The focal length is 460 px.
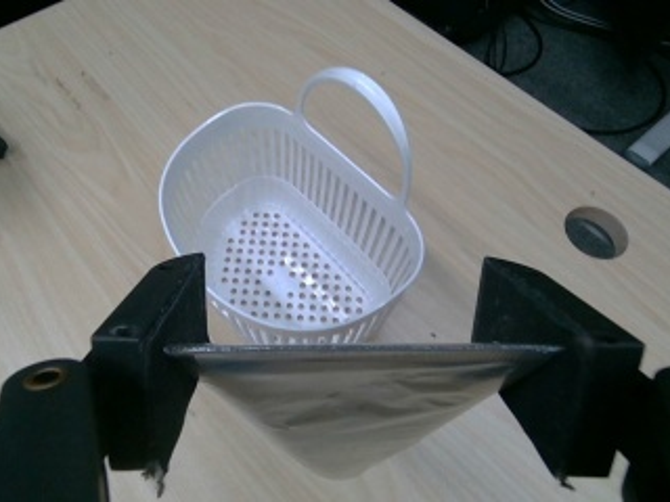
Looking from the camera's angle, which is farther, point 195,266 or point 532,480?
point 532,480

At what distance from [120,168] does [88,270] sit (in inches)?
3.91

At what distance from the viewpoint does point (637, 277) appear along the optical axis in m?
0.37

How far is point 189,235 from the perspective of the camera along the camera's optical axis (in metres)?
0.31

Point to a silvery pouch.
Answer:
(346, 402)

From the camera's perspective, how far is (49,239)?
0.35m

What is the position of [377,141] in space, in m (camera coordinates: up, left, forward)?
(0.100, -0.038, 0.418)

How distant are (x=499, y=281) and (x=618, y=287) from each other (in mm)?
324

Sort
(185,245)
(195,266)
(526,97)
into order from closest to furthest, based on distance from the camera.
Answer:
1. (195,266)
2. (185,245)
3. (526,97)

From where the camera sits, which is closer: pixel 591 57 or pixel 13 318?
pixel 13 318

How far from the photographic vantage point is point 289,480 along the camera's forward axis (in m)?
0.28

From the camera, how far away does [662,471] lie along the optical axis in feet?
0.20

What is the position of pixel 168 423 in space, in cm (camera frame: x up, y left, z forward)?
(-3.0, 2.9, 7.6)

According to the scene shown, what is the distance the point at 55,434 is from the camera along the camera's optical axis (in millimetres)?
52

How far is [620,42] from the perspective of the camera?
4.994 ft

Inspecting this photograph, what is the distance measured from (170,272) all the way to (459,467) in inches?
10.59

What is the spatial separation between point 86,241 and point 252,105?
179 millimetres

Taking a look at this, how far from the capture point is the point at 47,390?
0.196ft
